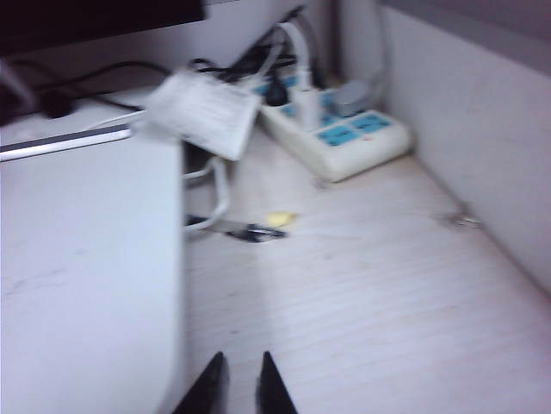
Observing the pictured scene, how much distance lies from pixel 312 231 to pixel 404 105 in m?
0.181

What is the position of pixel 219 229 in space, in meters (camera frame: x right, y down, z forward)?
(-0.054, 0.021, 0.346)

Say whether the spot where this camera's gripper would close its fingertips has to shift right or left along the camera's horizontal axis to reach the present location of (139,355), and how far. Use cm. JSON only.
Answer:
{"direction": "left", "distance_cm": 6.0}

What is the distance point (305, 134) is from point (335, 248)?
0.143 meters

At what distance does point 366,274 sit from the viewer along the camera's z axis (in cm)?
28.8

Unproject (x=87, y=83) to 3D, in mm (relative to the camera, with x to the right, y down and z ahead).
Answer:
(-261, -165, 532)

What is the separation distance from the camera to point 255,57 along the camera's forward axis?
0.570 m

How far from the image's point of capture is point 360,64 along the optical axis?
51.6 cm

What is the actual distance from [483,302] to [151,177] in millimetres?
265

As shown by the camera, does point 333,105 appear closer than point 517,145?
No

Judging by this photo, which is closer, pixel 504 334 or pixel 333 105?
pixel 504 334

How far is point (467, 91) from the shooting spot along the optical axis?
1.004ft

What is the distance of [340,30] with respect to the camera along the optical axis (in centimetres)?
57.1

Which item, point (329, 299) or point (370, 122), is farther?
point (370, 122)

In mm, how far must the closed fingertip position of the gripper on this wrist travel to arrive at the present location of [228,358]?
163

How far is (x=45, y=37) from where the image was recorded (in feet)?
1.243

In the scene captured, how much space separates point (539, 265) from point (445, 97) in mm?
155

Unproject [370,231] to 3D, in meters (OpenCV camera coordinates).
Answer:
(0.075, 0.021, 0.326)

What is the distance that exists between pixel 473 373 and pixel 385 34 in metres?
0.349

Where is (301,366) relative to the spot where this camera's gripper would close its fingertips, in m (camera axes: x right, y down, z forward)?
(0.022, 0.060, 0.141)

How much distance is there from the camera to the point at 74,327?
21.0 centimetres

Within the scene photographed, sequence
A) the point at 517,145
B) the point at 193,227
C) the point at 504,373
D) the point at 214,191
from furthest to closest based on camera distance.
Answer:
the point at 214,191
the point at 193,227
the point at 517,145
the point at 504,373

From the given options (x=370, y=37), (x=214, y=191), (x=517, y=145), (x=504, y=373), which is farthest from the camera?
(x=370, y=37)

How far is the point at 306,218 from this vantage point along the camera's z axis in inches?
13.73

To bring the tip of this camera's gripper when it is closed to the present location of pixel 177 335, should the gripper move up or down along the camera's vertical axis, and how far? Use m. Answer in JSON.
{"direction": "down", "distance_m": 0.029}

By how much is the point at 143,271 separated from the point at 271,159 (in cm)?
23.3

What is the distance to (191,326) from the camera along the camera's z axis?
0.269 metres
